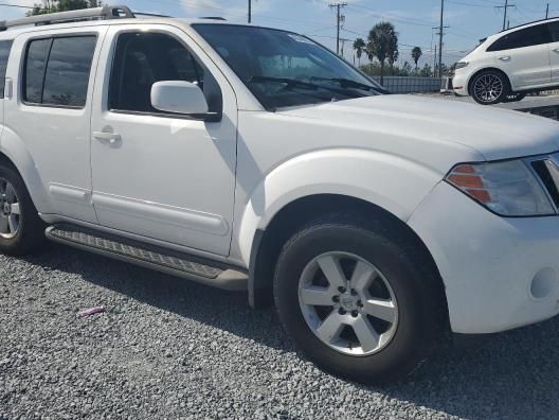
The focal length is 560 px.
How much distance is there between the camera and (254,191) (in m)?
2.99

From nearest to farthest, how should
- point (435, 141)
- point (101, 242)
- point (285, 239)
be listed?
point (435, 141), point (285, 239), point (101, 242)

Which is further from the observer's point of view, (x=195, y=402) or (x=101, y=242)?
(x=101, y=242)

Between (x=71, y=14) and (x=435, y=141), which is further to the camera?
(x=71, y=14)

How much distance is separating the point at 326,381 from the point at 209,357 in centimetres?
68

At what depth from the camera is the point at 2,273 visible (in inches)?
173

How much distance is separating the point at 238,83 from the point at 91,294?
6.41 feet

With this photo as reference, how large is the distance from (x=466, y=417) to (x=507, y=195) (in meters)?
1.03

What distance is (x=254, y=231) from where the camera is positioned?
2998mm

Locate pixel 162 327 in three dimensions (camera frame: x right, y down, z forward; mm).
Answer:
(-731, 730, 3490)

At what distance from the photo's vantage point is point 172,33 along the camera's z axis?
342 cm

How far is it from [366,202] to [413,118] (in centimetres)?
51

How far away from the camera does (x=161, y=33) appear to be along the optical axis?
3.49 m

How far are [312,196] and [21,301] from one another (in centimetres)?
233

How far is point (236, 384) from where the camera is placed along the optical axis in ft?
9.38

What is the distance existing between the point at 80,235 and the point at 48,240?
3.19 ft

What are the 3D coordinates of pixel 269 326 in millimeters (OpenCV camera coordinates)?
(-64, 727, 3530)

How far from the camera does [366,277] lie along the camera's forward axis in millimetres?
2703

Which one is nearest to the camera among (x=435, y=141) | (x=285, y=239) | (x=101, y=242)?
(x=435, y=141)

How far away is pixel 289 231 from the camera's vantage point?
9.98 ft

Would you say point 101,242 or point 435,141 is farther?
point 101,242

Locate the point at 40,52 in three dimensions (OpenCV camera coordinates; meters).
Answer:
(-1.85, -1.22, 4.26)

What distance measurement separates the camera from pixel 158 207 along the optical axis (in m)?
3.44
